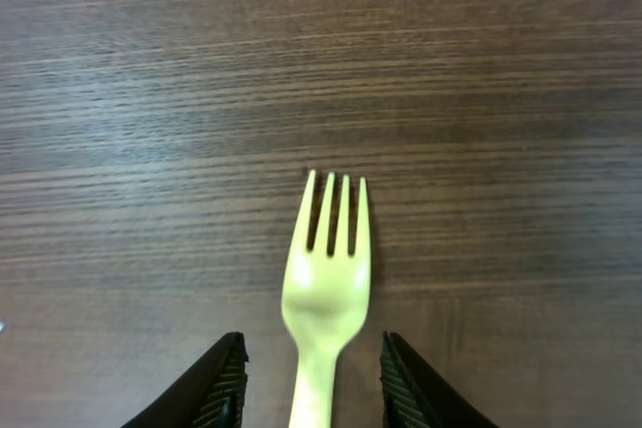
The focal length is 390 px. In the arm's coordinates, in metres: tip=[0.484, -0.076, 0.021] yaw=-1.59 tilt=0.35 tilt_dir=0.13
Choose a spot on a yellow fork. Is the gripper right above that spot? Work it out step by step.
Yellow fork: at (327, 279)
Where the gripper would land: (316, 318)
Gap right in the image: about 0.003 m
Gap up in the image: about 0.011 m
Image right, in the arm's axes = (cos(yaw), sin(yaw)) = (cos(-1.59), sin(-1.59)) = (-0.019, -1.000)
Image up, in the arm's axes = (-sin(yaw), cos(yaw)) = (1.000, -0.019)
Move = gap right * image right + gap up * image up = 0.003 * (-0.019, -1.000) + 0.011 * (1.000, -0.019) = (0.011, -0.003) m
Goal = tip + move = (0.484, -0.076) + (0.011, -0.003) = (0.495, -0.079) m
Distance to move = sqrt(0.011^2 + (-0.003)^2) = 0.011 m
Lined up (within 0.02 m)? 0.011 < 0.02, so yes
